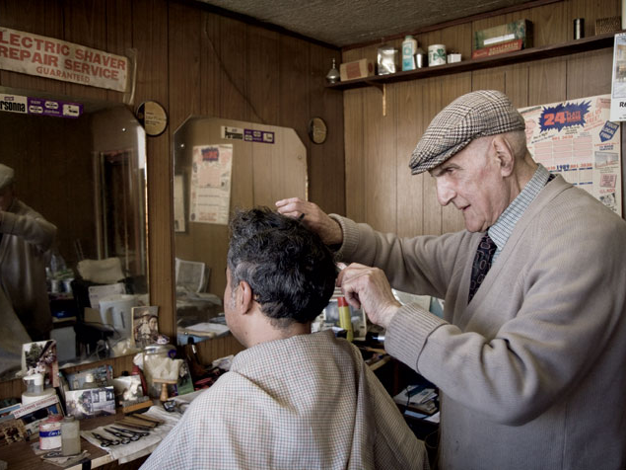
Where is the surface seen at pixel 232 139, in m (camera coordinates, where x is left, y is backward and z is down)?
(0.45, -2.99, -0.52)

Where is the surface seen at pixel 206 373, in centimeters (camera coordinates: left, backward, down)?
(53, -271, 69)

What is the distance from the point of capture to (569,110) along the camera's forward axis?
9.69ft

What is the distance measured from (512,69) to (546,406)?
2485 mm

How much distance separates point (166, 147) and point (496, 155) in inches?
68.5

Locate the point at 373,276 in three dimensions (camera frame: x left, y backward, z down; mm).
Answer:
(-149, -1352, 104)

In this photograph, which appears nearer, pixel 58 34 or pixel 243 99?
pixel 58 34

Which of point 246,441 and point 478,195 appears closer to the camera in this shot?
point 246,441

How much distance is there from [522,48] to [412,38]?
26.9 inches

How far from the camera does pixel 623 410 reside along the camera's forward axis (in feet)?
4.43

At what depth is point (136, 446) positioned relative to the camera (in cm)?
195

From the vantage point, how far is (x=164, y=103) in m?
2.64

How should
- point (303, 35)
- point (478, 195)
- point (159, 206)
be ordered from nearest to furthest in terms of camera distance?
point (478, 195) < point (159, 206) < point (303, 35)

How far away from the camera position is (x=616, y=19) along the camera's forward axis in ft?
8.96

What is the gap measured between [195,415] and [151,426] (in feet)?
3.26

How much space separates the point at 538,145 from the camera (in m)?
3.07

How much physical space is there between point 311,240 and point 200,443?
1.79 ft

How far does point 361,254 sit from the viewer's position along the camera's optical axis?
6.06 feet

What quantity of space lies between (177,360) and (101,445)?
0.60 m

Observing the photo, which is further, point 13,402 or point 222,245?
point 222,245

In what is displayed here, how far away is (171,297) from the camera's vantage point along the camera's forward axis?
2690mm

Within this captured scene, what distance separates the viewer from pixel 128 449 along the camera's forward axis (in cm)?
192

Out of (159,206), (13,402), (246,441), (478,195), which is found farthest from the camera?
(159,206)
